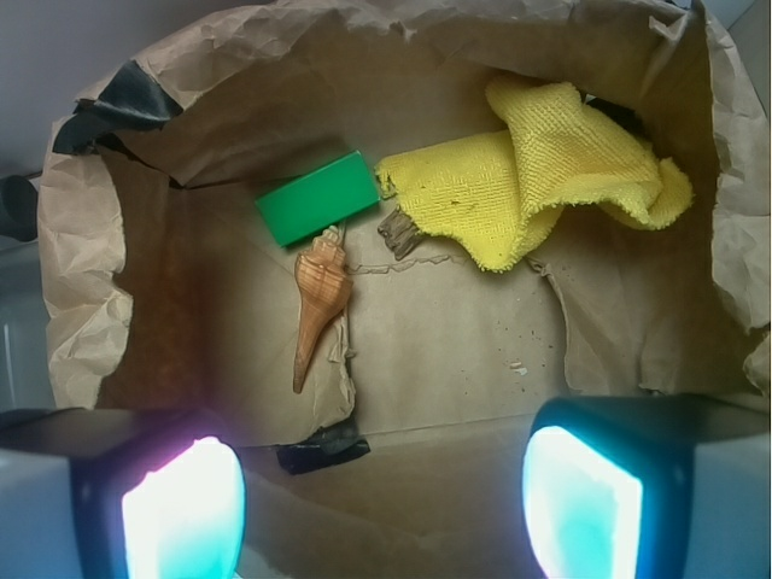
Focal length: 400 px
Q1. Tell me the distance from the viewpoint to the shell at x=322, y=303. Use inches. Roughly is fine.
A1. Around 8 inches.

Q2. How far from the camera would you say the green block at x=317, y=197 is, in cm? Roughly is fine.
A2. 21 centimeters or so.

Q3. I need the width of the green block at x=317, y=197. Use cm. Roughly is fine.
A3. I'd say 3 centimeters.

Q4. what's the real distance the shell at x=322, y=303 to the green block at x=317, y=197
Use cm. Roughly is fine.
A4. They're about 6 centimeters apart.

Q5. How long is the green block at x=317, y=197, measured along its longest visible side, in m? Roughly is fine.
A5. close to 0.06 meters

